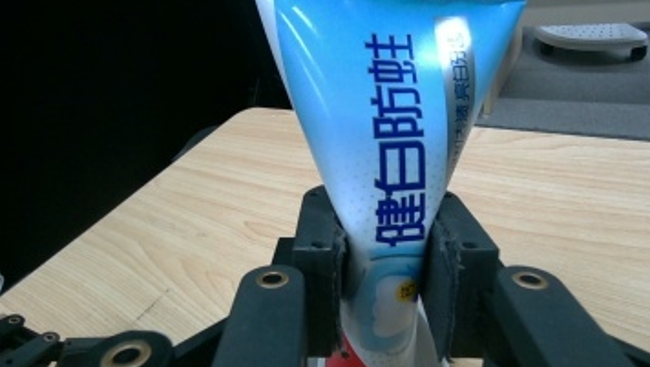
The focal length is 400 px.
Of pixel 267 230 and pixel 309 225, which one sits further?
pixel 267 230

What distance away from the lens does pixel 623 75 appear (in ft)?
4.804

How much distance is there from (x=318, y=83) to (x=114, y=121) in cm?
145.0

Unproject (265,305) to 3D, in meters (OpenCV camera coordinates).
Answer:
(-0.009, 0.020, 0.063)

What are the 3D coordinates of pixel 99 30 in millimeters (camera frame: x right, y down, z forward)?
(-675, -460, 1223)

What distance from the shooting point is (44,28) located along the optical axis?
3.633ft

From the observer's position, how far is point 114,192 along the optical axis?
140.5cm

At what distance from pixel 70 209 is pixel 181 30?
71.5 cm

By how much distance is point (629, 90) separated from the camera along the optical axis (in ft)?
4.549

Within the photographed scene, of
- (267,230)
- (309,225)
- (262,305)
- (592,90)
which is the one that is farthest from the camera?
(592,90)

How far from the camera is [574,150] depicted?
31.6 cm

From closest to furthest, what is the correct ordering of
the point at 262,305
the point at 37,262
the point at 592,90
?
1. the point at 262,305
2. the point at 37,262
3. the point at 592,90

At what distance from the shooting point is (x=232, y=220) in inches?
13.86

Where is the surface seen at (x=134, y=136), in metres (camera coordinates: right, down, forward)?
(-0.664, -0.165, 1.414)

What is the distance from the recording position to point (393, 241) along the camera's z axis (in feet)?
0.274

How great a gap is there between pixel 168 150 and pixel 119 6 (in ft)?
1.690

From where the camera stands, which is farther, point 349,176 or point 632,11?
point 632,11

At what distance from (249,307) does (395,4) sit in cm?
6.2

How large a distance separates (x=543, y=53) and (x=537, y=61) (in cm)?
7.5

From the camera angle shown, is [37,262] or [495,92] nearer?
[37,262]

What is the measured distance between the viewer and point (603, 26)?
5.192ft

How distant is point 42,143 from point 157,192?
0.998 meters

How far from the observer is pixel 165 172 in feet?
1.474
